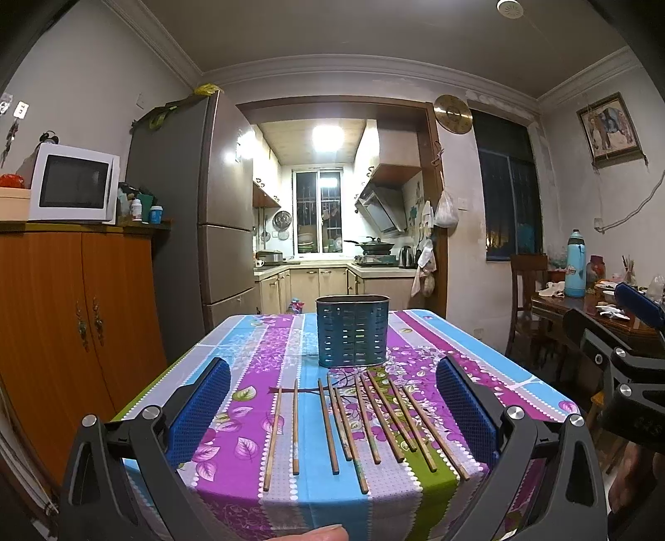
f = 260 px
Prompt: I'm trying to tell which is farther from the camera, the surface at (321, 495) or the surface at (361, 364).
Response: For the surface at (321, 495) versus the surface at (361, 364), the deeper object is the surface at (361, 364).

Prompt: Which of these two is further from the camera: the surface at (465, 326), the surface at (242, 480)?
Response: Of the surface at (465, 326) and the surface at (242, 480), the camera is farther from the surface at (465, 326).

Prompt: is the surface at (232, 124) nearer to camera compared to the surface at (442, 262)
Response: Yes.

